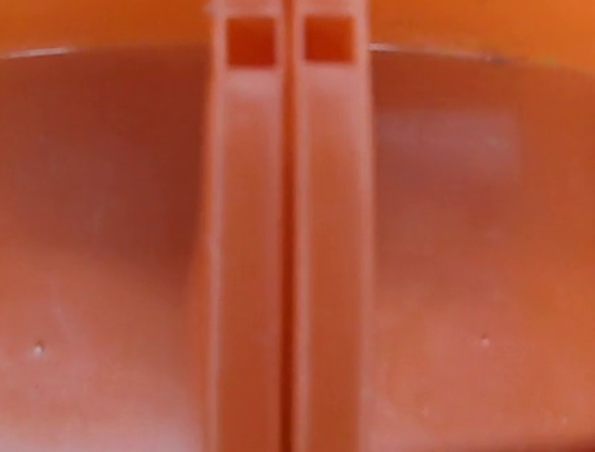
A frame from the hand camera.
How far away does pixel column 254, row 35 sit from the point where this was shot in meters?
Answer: roughly 0.068 metres
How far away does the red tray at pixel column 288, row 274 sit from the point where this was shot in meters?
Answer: roughly 0.068 metres
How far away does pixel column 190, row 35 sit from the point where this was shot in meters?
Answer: roughly 0.131 metres
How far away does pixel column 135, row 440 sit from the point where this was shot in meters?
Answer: roughly 0.137 metres
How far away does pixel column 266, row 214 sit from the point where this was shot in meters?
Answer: roughly 0.067 metres
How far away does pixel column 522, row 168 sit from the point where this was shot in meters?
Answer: roughly 0.146 metres
